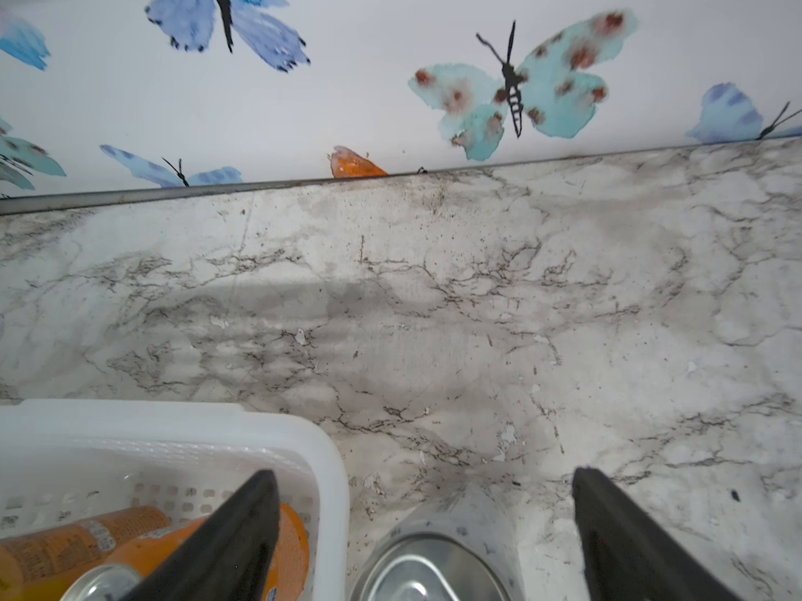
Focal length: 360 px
Seen from the wrist camera, the silver can located at (441, 565) is offset from the fingertips by 0.7 cm right.
Relative to the end effector, the basket located at (29, 466) falls on the left.
From the wrist cam's viewpoint, getting the tool on the silver can located at (441, 565) means going down.
The depth of the basket located at (29, 466) is 23.1 cm.
